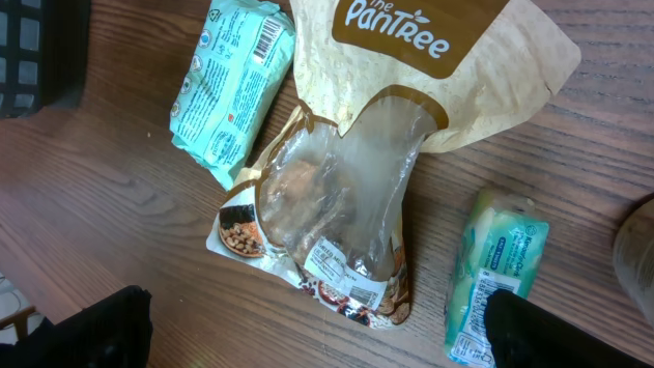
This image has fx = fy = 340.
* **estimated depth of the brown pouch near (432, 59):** 13.8 cm
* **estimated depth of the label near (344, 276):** 18.4 cm
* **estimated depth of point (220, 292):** 29.9 cm
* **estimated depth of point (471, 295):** 14.8 cm
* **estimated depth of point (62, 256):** 42.8 cm
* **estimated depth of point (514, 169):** 18.0 cm
